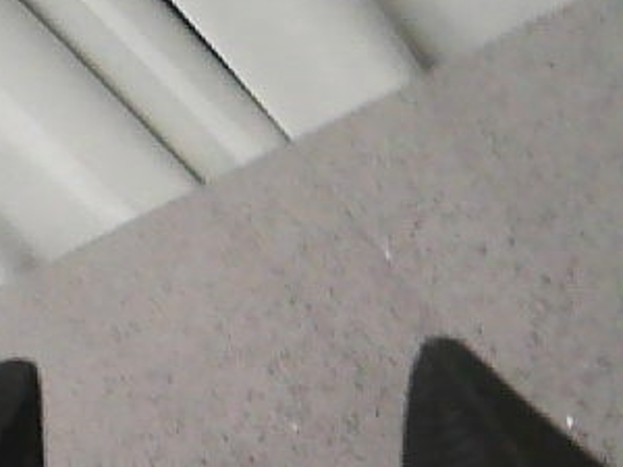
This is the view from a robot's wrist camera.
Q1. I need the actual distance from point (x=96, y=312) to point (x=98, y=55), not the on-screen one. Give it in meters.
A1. 0.163 m

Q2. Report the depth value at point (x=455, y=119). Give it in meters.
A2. 0.541 m

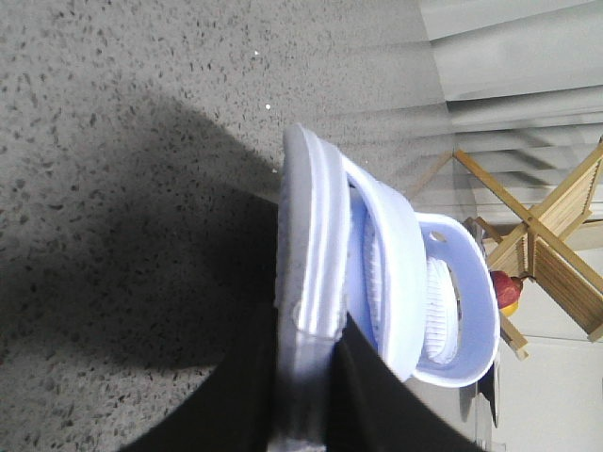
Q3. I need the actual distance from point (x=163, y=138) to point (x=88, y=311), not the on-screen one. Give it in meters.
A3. 0.067 m

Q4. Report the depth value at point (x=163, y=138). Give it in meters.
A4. 0.175 m

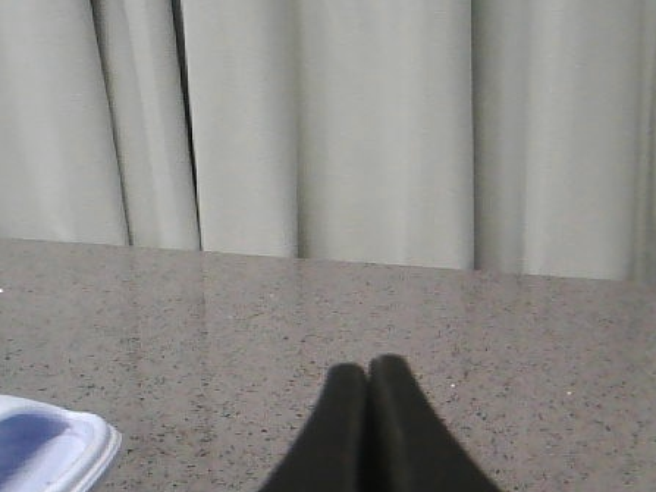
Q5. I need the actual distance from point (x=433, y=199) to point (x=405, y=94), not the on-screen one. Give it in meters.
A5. 0.095 m

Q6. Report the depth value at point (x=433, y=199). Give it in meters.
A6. 0.631 m

